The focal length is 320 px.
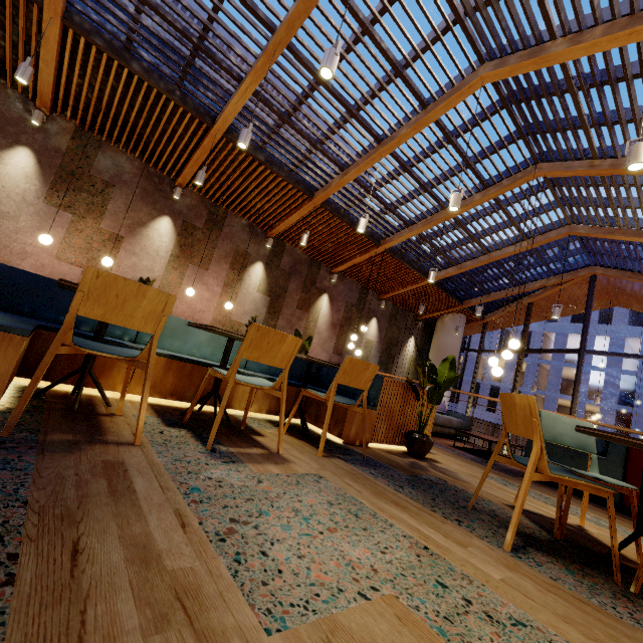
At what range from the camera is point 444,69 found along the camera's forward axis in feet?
17.5

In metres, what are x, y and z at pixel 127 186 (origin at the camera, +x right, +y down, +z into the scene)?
(-4.43, -3.08, 7.33)

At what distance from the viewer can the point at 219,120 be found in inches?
246

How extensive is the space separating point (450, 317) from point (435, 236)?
5.50 metres

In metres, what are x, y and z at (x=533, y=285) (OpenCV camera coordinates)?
(7.43, -1.25, 11.23)

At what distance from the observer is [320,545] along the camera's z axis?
1271 millimetres

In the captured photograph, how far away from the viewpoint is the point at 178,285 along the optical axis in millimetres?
8125

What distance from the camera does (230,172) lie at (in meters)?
7.83

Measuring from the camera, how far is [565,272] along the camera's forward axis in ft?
36.2

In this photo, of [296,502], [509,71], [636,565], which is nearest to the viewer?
[296,502]

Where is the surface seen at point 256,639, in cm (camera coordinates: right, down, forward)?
(-16, 76, 77)

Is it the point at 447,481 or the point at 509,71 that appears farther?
the point at 509,71

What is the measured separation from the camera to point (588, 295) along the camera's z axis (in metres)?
10.2

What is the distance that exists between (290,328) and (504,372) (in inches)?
1228

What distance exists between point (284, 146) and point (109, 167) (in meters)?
3.92

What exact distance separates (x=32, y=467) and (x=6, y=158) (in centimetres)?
777

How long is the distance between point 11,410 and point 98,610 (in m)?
1.59

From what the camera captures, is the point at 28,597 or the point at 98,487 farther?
the point at 98,487

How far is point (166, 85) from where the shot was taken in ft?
19.4

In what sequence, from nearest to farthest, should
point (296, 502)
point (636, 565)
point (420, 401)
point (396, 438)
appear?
point (296, 502) < point (636, 565) < point (396, 438) < point (420, 401)

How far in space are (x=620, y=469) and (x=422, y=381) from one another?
2558 mm

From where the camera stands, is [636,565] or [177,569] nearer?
[177,569]

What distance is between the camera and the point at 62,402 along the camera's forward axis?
215 cm
